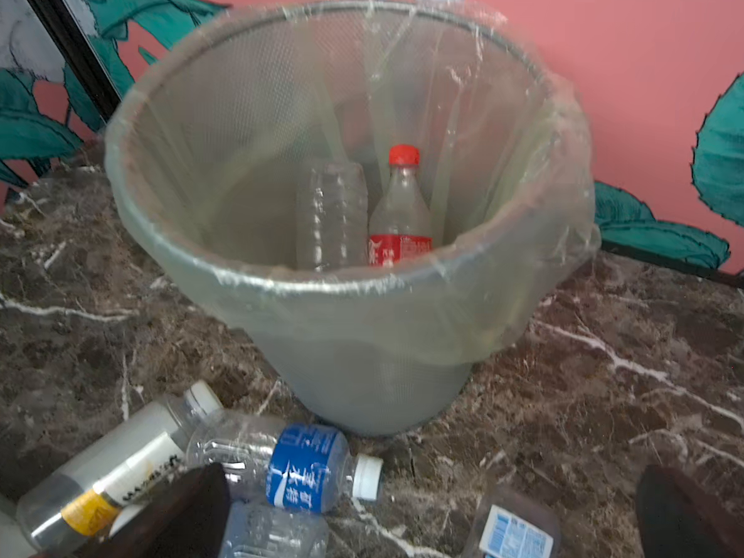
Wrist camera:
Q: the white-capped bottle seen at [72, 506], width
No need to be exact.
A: 2in
